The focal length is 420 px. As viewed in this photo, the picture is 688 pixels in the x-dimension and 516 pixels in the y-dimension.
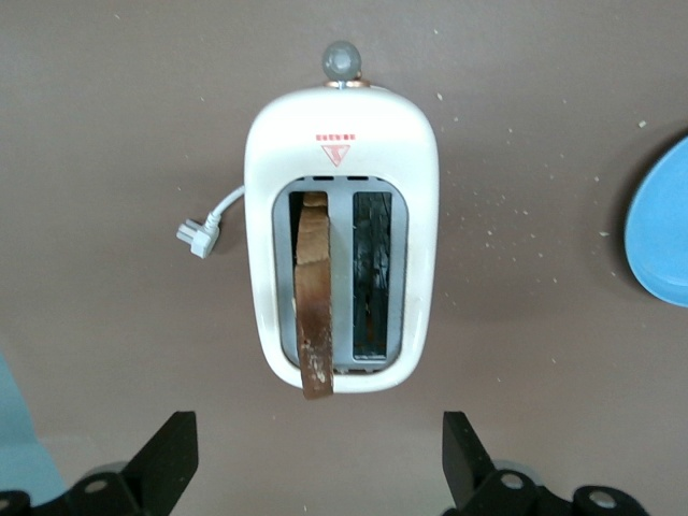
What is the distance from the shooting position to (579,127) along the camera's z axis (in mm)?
397

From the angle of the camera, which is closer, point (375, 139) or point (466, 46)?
point (375, 139)

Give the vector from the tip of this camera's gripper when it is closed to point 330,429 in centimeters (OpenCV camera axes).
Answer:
(-1.2, 15.7, 38.2)

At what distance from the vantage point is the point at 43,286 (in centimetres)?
48.0

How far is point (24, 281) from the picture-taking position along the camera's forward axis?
1.566 ft

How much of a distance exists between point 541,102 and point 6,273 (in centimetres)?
60.3

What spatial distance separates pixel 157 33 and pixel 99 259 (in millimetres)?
247

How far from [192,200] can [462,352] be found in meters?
0.350

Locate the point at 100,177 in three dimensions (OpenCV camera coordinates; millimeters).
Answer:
(-257, -88, 429)

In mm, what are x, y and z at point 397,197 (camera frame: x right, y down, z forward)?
(32, -42, 269)

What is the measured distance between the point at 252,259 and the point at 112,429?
43.3 cm

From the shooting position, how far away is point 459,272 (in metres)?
0.458

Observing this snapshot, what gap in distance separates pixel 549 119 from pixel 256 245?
1.005 feet

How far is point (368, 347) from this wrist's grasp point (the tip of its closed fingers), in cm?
15.6

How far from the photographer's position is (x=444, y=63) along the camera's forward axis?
1.249 ft

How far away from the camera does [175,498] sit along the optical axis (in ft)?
0.433

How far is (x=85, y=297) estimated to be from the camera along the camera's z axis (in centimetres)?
48.3

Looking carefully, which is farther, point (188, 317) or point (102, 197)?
point (188, 317)

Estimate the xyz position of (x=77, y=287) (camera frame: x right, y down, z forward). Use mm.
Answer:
(-312, 29, 478)

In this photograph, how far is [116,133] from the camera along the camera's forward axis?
1.351 feet

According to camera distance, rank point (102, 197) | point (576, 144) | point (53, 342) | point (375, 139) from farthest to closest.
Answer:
point (53, 342) → point (102, 197) → point (576, 144) → point (375, 139)

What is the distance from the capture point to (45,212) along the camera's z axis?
44.5cm

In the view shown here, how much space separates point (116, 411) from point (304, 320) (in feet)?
1.511

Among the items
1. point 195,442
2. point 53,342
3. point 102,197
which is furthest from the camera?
point 53,342

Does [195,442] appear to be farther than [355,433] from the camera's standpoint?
No

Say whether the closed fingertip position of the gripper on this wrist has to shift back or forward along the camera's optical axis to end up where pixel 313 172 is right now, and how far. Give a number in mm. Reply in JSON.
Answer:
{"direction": "forward", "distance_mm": 96}

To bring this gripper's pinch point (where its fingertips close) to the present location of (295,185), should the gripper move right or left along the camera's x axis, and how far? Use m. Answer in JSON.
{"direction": "left", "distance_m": 0.023}
